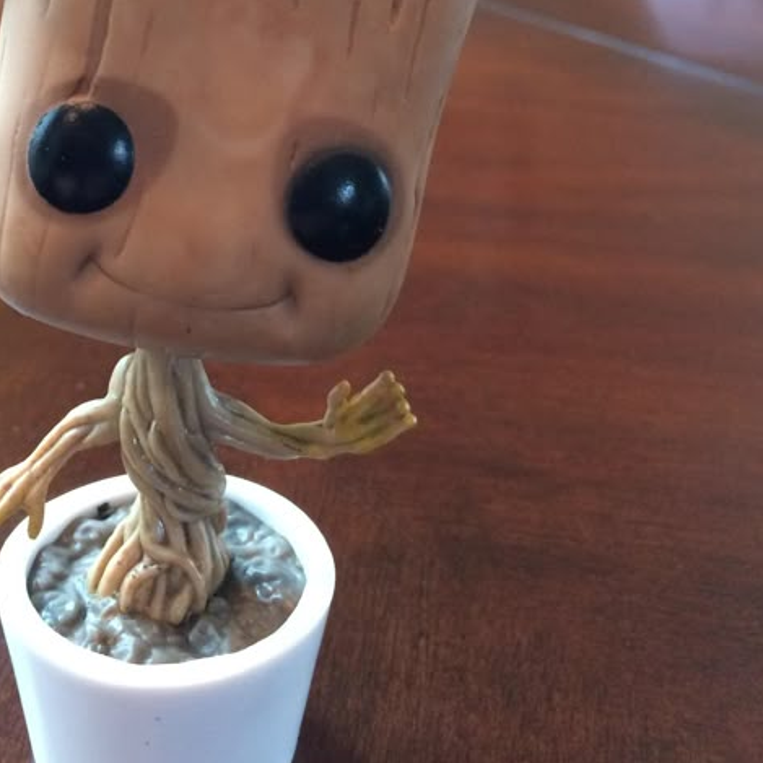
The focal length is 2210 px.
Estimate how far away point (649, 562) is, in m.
0.281
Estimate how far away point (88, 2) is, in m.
0.226
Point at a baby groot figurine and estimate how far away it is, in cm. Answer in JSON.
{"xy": [212, 176], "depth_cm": 22.4}
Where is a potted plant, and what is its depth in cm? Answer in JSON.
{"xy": [207, 43], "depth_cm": 22.5}
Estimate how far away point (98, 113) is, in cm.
22.5
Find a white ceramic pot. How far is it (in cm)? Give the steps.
Pixel: (163, 710)
Opposite edges: (30, 732), (319, 641)
Apparent span = sqrt((319 - 30)**2 + (732 - 641)**2) = 303 px
Actual span ~ 3.2 cm
Distance from the camera = focal length * actual span / apparent span = 2210 * 3.2 / 303 = 23.3 cm
